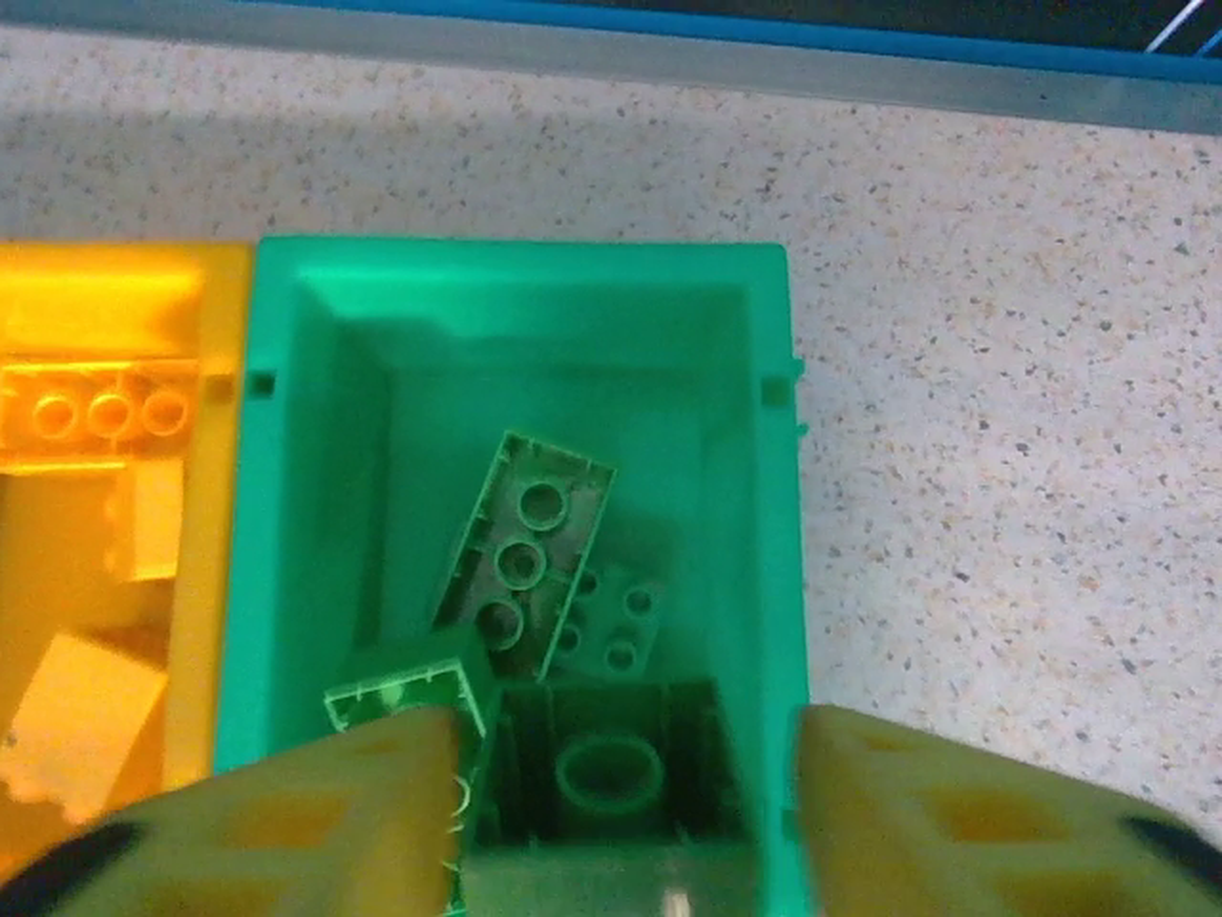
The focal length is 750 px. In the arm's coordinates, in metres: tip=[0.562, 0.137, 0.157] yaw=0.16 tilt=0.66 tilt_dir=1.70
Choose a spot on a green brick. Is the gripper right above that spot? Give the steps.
Green brick: pixel (611, 780)
Going straight down, the gripper lands at: (624, 743)
Error right in the image ≈ -0.002 m
Error up in the image ≈ -0.004 m
Image right, in the arm's axes = (cos(yaw), sin(yaw)) = (cos(0.16), sin(0.16)) = (0.987, 0.159)
Image up, in the arm's axes = (-sin(yaw), cos(yaw)) = (-0.159, 0.987)
Move = error right × image right + error up × image up = -0.002 × (0.987, 0.159) + (-0.004) × (-0.159, 0.987) = (-0.001, -0.004) m
New position = tip + move = (0.562, 0.137) + (-0.001, -0.004) = (0.561, 0.133) m
Length of the move = √((-0.001)² + (-0.004)²) = 0.004 m
Lined up (within 0.02 m)? 0.004 < 0.02, so yes
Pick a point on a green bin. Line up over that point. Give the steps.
Green bin: pixel (516, 268)
Going straight down, the gripper lands at: (624, 743)
Error right in the image ≈ -0.022 m
Error up in the image ≈ 0.093 m
Image right, in the arm's axes = (cos(yaw), sin(yaw)) = (cos(0.16), sin(0.16)) = (0.987, 0.159)
Image up, in the arm's axes = (-sin(yaw), cos(yaw)) = (-0.159, 0.987)
Move = error right × image right + error up × image up = -0.022 × (0.987, 0.159) + 0.093 × (-0.159, 0.987) = (-0.037, 0.088) m
New position = tip + move = (0.562, 0.137) + (-0.037, 0.088) = (0.525, 0.225) m
Length of the move = √((-0.037)² + 0.088²) = 0.095 m
Lined up to begin with (within 0.02 m)? 0.095 ≥ 0.02, so no
